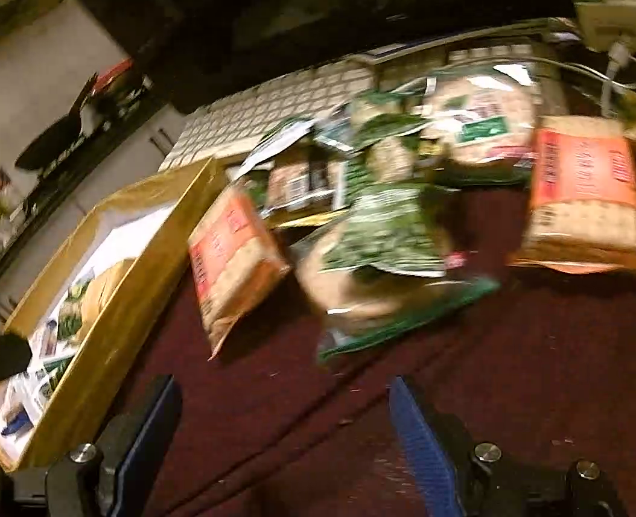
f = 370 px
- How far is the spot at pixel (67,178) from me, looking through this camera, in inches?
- 35.3 in
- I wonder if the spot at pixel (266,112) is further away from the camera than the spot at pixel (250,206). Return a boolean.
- True
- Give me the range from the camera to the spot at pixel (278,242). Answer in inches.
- 9.0 in
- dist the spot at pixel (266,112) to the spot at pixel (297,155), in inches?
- 4.9 in
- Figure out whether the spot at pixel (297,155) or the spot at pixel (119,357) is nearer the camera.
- The spot at pixel (119,357)
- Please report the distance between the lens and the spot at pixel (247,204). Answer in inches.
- 9.0 in
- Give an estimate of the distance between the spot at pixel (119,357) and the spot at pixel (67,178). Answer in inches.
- 38.1 in
